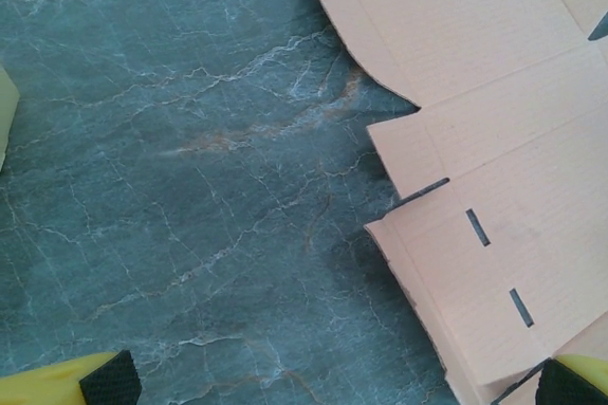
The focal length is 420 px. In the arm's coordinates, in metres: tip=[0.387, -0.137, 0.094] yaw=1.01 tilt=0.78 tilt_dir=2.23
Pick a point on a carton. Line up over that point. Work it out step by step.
Carton: at (532, 253)
Going straight down, the gripper lands at: (276, 356)
Gap right in the picture ≈ 0.132 m
Gap up in the picture ≈ 0.049 m
Picture right, in the arm's axes = (cos(yaw), sin(yaw)) = (cos(1.01), sin(1.01)) = (0.532, 0.847)
Picture up, in the arm's axes = (-sin(yaw), cos(yaw)) = (-0.847, 0.532)
Move = gap right × picture right + gap up × picture up = 0.132 × (0.532, 0.847) + 0.049 × (-0.847, 0.532) = (0.029, 0.138) m
New position = tip + move = (0.387, -0.137) + (0.029, 0.138) = (0.416, 0.001) m
Length of the move = √(0.029² + 0.138²) = 0.141 m
Lined up before the move (within 0.02 m)? 0.141 ≥ 0.02, so no
